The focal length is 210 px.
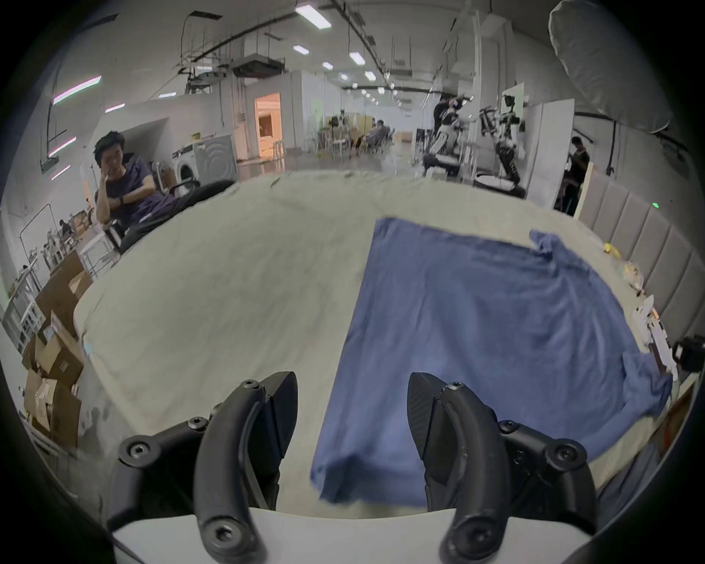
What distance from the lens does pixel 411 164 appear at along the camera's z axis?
4102mm

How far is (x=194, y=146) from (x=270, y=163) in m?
3.77

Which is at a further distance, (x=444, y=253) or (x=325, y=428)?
(x=444, y=253)

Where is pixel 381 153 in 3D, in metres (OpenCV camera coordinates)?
(0.817, -3.670, 5.175)

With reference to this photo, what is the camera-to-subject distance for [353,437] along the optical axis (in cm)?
14.9

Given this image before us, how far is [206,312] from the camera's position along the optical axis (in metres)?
0.25

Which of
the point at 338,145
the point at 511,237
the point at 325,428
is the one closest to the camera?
the point at 325,428

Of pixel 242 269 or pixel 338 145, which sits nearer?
pixel 242 269

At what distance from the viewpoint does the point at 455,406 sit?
2.58 inches

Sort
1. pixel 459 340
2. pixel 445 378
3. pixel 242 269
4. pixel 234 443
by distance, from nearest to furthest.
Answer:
1. pixel 234 443
2. pixel 445 378
3. pixel 459 340
4. pixel 242 269

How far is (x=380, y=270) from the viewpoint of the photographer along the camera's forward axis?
0.32m

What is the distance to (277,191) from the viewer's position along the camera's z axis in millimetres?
691

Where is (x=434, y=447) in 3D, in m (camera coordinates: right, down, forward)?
(0.034, 0.070, 0.066)

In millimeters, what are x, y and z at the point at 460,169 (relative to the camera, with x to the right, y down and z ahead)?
(2047, -2168, 3275)

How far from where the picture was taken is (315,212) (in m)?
0.50

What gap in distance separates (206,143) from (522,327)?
2746mm

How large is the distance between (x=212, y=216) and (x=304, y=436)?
665 millimetres

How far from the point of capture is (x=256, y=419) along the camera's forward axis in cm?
6.1

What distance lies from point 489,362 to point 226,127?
26.671 feet

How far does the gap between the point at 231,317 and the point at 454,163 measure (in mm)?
4157

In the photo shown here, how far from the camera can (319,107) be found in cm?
513.9

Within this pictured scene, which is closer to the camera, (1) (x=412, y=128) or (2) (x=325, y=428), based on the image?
(2) (x=325, y=428)

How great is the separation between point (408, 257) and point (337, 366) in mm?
224
